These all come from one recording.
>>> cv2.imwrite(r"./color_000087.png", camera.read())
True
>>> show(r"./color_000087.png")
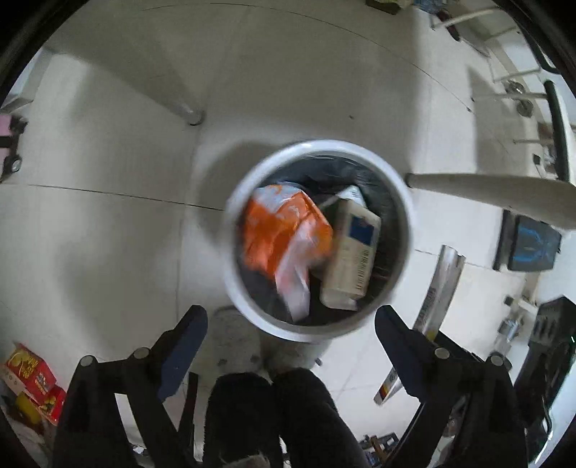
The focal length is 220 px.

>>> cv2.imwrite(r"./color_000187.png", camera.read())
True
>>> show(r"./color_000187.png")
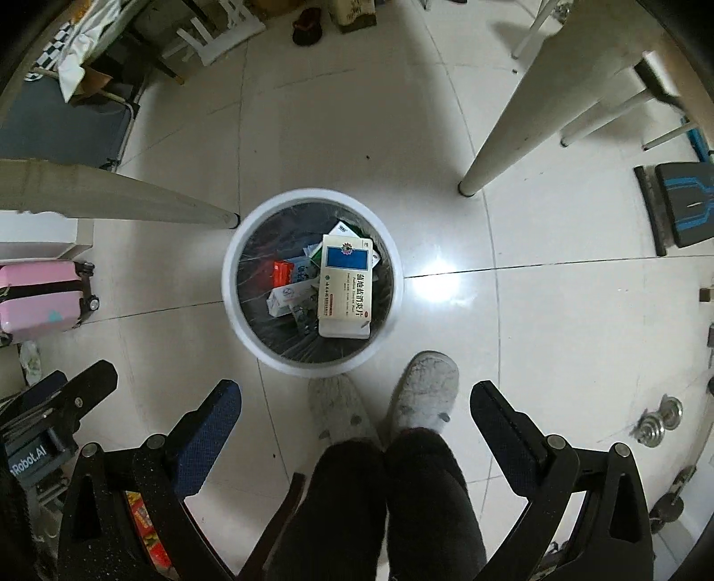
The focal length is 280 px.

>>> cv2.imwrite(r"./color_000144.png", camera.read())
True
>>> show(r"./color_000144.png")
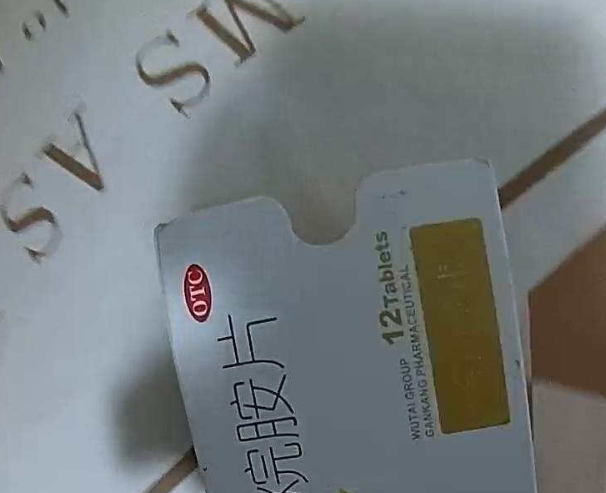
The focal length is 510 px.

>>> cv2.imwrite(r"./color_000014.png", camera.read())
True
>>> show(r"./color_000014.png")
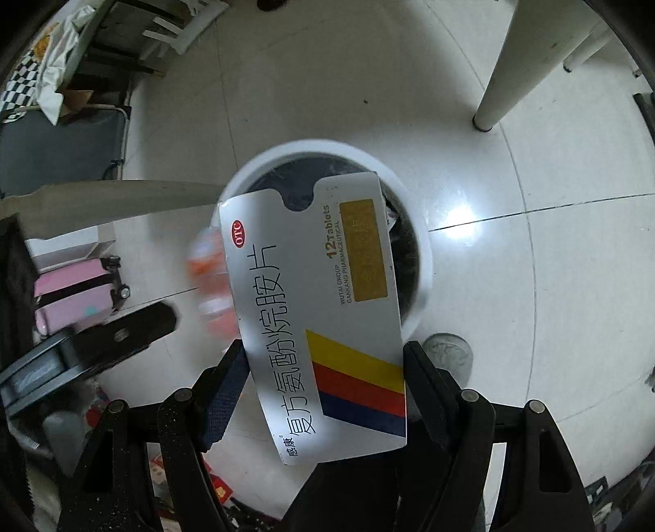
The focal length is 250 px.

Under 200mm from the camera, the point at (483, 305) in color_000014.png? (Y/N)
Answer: N
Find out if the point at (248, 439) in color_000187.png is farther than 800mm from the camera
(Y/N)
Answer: N
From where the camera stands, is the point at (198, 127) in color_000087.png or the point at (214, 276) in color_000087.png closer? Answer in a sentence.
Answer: The point at (198, 127) in color_000087.png and the point at (214, 276) in color_000087.png differ in depth, and the closer of them is the point at (198, 127) in color_000087.png.
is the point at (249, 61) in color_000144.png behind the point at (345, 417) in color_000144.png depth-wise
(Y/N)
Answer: Y
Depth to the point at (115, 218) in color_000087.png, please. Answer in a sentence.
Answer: Looking through the camera, the point at (115, 218) in color_000087.png is about 382mm away.
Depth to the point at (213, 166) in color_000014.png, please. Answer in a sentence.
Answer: The distance between the lens and the point at (213, 166) in color_000014.png is 566mm.
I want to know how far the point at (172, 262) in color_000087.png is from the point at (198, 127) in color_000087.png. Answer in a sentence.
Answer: The distance separating the point at (172, 262) in color_000087.png and the point at (198, 127) in color_000087.png is roughly 290mm.
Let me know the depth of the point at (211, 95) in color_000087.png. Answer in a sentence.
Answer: From the lens, the point at (211, 95) in color_000087.png is about 358mm away.
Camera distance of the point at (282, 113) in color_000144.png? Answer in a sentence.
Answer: As far as I can tell, the point at (282, 113) in color_000144.png is 129mm from the camera.
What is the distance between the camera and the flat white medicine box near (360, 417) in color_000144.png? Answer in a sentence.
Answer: The distance from the camera to the flat white medicine box near (360, 417) in color_000144.png is 85mm.
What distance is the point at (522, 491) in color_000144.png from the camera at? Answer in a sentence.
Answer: Looking through the camera, the point at (522, 491) in color_000144.png is about 79mm away.
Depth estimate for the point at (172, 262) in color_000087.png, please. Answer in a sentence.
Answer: From where the picture was taken, the point at (172, 262) in color_000087.png is about 436mm away.
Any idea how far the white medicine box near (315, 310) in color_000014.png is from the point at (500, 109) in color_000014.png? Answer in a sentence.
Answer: The direct distance between the white medicine box near (315, 310) in color_000014.png and the point at (500, 109) in color_000014.png works out to 423mm.
